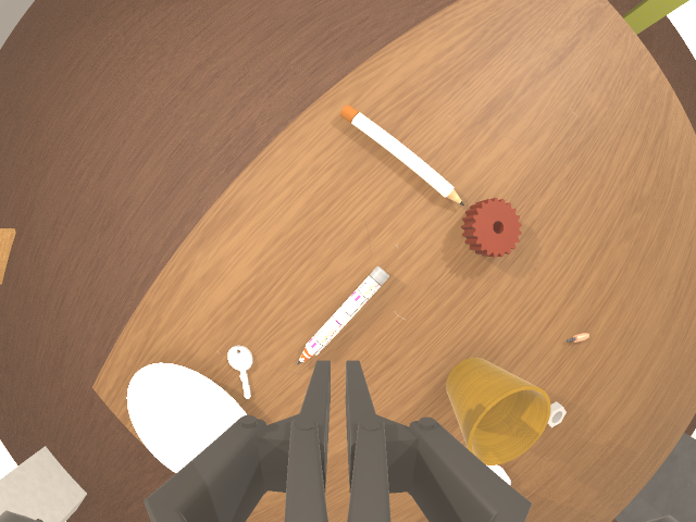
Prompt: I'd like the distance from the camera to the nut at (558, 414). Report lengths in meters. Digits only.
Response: 0.250

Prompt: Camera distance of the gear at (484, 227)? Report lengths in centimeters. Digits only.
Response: 21.8

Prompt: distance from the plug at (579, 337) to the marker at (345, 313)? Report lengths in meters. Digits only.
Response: 0.260

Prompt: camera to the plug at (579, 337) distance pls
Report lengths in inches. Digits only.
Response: 9.6

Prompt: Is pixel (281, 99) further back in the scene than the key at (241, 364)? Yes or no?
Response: yes

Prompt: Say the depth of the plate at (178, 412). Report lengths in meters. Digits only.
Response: 0.247

